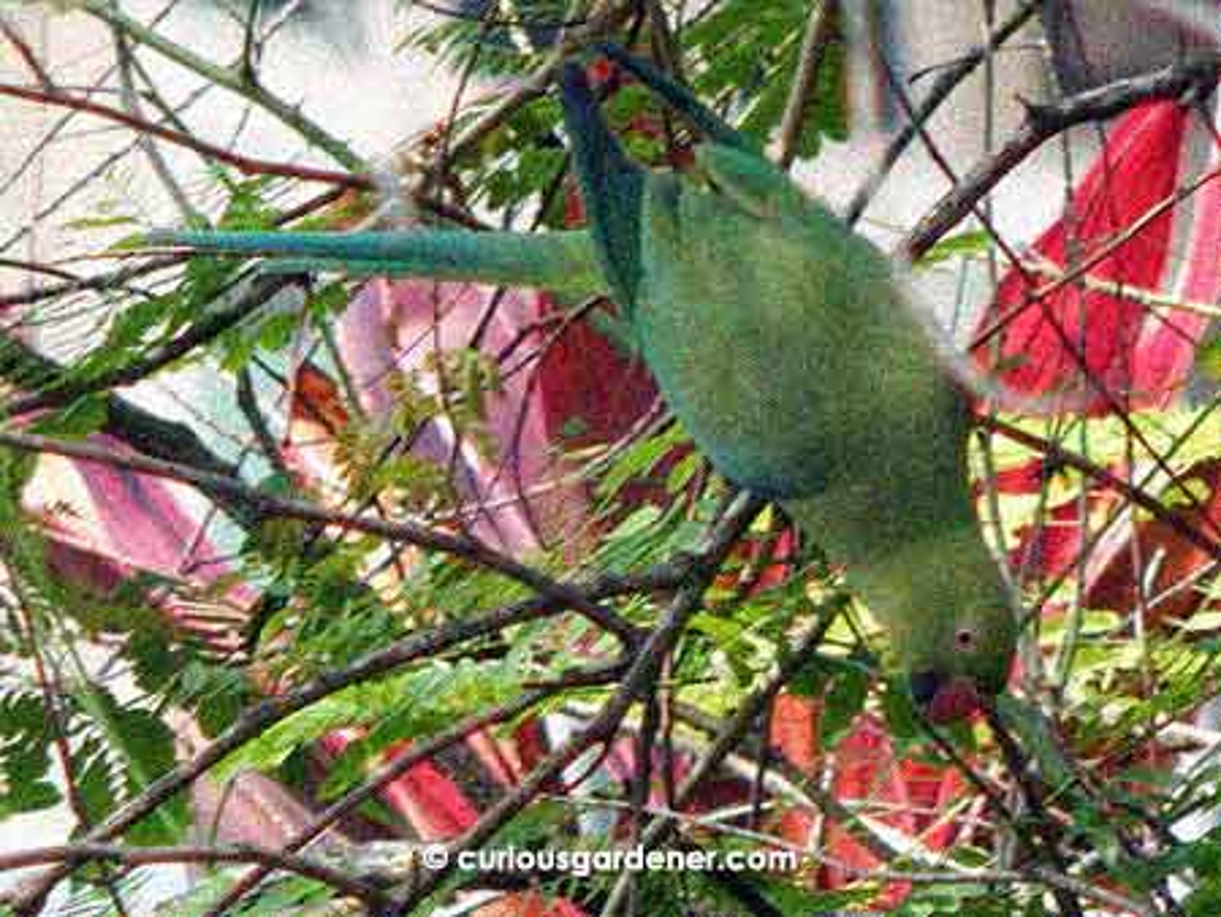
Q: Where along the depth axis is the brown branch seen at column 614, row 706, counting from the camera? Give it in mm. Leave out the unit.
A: 943
